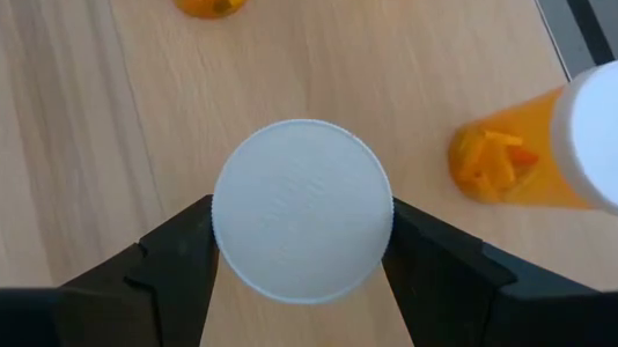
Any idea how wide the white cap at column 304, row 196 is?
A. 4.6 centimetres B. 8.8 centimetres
A.
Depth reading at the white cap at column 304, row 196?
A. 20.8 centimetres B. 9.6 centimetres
B.
